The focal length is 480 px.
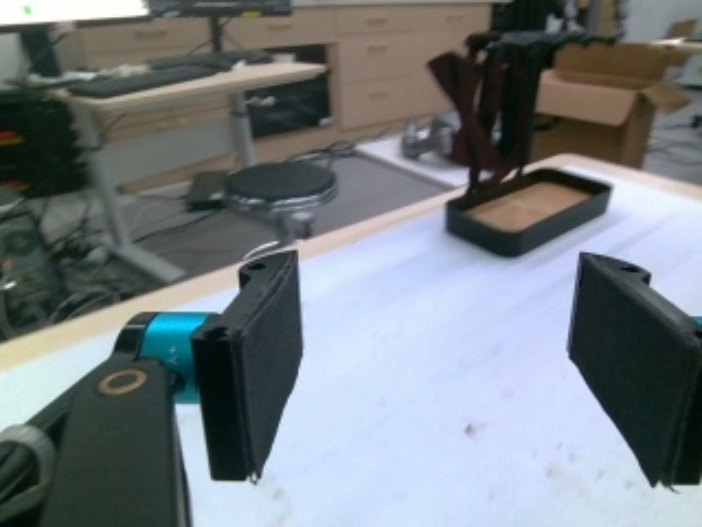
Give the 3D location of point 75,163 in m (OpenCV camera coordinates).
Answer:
(-1.329, -0.485, 2.418)

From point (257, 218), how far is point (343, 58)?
1.299 meters

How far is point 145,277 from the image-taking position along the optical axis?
1.712 m

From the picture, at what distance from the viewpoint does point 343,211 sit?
2181mm

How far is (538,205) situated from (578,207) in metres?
0.056

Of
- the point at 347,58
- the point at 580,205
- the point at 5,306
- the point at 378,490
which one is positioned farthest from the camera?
the point at 347,58

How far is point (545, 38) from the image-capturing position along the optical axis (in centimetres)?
44.2

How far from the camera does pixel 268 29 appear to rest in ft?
8.359

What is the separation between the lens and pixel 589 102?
1.871 metres

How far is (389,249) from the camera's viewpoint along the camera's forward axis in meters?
0.484

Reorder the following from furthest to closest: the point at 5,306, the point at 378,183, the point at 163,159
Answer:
the point at 378,183
the point at 163,159
the point at 5,306

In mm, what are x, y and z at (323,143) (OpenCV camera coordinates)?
(-164, -748, 3005)

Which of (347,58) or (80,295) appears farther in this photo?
(347,58)

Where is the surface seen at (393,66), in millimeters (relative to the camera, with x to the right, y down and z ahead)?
(284, -1281, 3089)

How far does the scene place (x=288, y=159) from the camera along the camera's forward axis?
9.502ft

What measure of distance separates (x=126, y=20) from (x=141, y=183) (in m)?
1.051

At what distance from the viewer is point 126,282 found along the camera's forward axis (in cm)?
169.9

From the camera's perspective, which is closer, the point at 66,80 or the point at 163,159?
the point at 66,80

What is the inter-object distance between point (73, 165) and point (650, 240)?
8.516 feet

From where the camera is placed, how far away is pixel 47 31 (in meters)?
1.424

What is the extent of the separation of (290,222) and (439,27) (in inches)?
96.48

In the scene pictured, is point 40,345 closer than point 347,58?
Yes

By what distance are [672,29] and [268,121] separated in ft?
13.414
